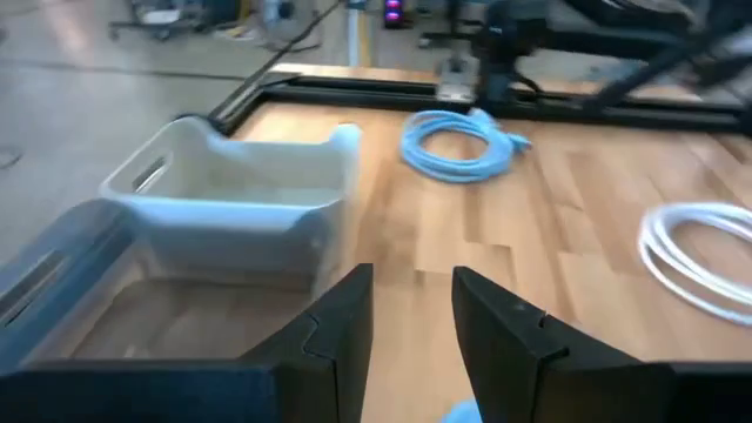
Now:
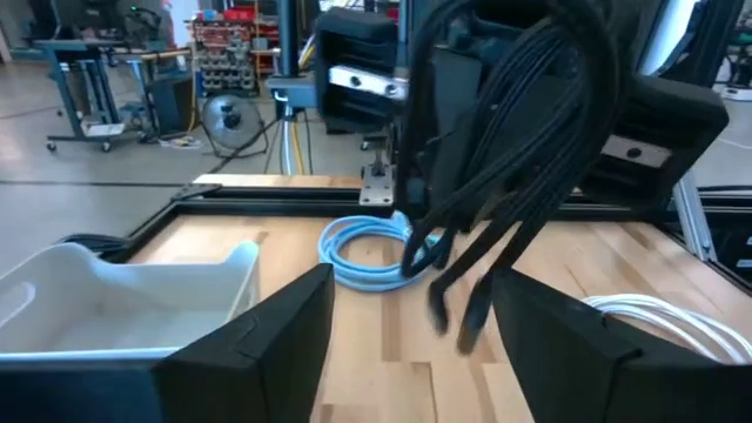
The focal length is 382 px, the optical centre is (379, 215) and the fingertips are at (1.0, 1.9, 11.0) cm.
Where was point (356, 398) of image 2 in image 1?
[444, 269]
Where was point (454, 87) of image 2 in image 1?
out of view
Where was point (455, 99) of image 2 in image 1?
out of view
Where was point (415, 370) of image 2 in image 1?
[496, 252]
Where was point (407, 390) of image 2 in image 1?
[488, 268]
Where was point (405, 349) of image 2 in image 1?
[487, 233]
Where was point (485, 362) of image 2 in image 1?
[561, 250]
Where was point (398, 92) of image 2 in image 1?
out of view
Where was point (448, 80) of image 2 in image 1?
out of view
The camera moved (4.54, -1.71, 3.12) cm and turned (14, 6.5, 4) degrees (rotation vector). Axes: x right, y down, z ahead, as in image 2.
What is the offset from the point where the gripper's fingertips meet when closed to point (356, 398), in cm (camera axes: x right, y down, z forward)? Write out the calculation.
In image 1: (444, 269)
Lens distortion: small
Without the rotation = (444, 269) rotated by (-14, -6.5, -4) degrees = (410, 365)
Shift in x = 410 - 356 = 54 px
Pixels from centre = 410 - 379 = 31 px
Depth = (focal length * move right - pixels from centre * move ahead) / shift = (382 * 4.54 - 31 * 3.12) / 54 = (1734.28 - 96.72) / 54 = 1637.56 / 54 = 30.3 cm
Right of the camera = (x - centre x) * depth / focal length = (356 - 379) * 30.3 / 382 = -1.8 cm
Down from the camera = (y - centre y) * depth / focal length = (398 - 215) * 30.3 / 382 = 14.5 cm
From the fingertips = (right, down, depth) - fingertips = (-1.8, 14.5, 30.3) - (1.0, 1.9, 11.0) = (-2.8, 12.6, 19.3) cm
Would closing now pinch that exact spot? no
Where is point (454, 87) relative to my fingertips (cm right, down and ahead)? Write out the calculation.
In image 1: out of view, so can't triangulate
Depth: about 16.8 cm
Right of the camera = (x - centre x) * depth / focal length = (454 - 379) * 16.8 / 382 = 3.3 cm
Down from the camera = (y - centre y) * depth / focal length = (87 - 215) * 16.8 / 382 = -5.6 cm
From the fingertips = (right, down, depth) - fingertips = (3.3, -5.6, 16.8) - (1.0, 1.9, 11.0) = (2.3, -7.5, 5.8) cm
Would closing now pinch that exact spot? no
